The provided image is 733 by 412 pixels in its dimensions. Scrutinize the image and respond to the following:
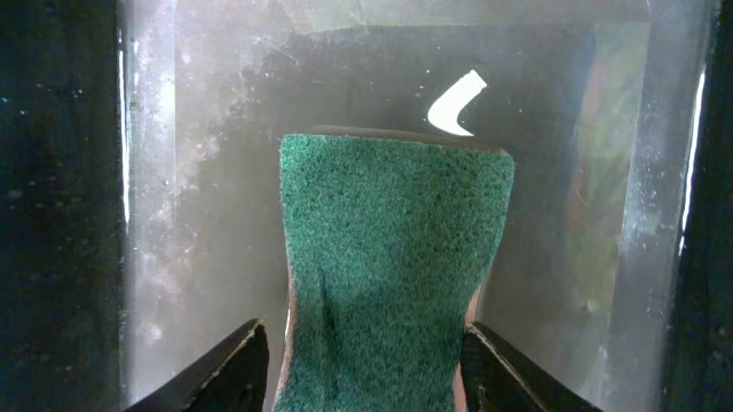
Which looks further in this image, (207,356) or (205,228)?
(205,228)

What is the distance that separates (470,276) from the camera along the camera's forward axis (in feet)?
0.290

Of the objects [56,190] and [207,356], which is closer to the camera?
[207,356]

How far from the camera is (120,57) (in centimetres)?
11.7

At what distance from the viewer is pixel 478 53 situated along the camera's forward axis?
10.8 cm

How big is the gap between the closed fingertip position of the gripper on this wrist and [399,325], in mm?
12

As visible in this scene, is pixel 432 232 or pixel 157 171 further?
pixel 157 171

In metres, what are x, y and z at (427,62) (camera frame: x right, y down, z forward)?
(0.019, -0.042, 0.109)

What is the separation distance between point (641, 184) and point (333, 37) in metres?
0.100

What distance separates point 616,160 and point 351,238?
81 mm

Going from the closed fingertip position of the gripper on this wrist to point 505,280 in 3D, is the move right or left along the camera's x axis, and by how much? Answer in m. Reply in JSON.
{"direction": "right", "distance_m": 0.044}

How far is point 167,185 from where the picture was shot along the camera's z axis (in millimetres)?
120

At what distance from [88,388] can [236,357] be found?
3.12 inches

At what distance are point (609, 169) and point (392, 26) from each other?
0.250ft

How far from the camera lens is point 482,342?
8.0 centimetres

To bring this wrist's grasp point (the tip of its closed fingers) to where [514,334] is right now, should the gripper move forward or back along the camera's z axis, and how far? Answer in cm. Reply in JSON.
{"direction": "forward", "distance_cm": 2.0}

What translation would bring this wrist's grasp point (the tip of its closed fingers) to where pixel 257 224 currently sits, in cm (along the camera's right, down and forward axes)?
(-3.4, -2.8, 2.4)

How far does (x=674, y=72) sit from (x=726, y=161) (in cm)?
2.8

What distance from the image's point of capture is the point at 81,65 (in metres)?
0.107

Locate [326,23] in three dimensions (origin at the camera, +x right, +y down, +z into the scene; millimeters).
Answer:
(-11, -54, 111)

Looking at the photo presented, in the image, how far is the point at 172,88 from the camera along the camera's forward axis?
117 millimetres

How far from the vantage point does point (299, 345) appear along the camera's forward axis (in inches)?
3.66

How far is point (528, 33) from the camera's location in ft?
0.347

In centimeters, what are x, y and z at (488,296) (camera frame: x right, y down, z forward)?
(3.9, 2.8, 11.4)

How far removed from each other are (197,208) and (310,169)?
0.053 meters
